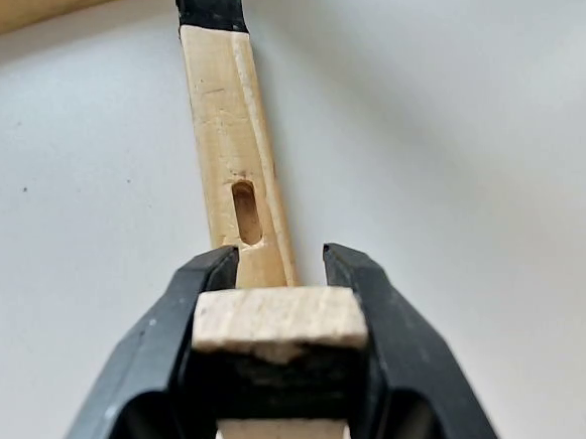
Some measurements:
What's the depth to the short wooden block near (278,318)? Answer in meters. 0.059 meters
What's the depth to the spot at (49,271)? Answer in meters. 0.128 meters
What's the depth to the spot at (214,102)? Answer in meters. 0.150 meters
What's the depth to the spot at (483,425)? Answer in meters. 0.047 meters
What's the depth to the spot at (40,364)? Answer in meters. 0.117 meters
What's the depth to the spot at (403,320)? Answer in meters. 0.061 meters
